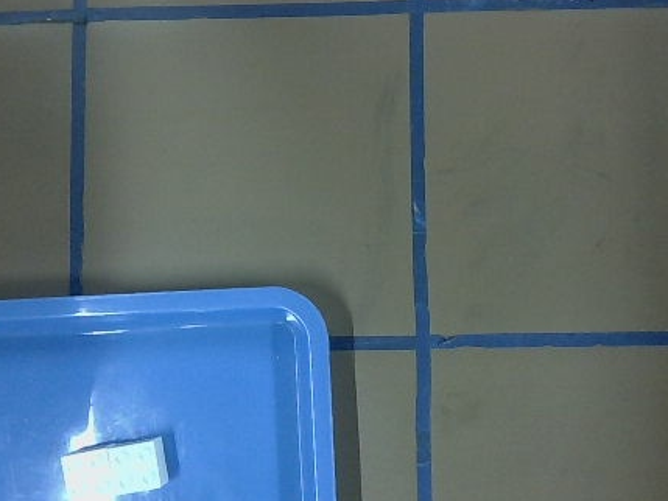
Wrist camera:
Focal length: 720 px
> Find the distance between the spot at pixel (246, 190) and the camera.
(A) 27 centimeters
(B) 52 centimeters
B
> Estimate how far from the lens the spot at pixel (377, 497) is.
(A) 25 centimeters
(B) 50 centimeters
B
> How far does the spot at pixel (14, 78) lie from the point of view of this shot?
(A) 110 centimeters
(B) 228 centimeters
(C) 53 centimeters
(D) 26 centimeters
C
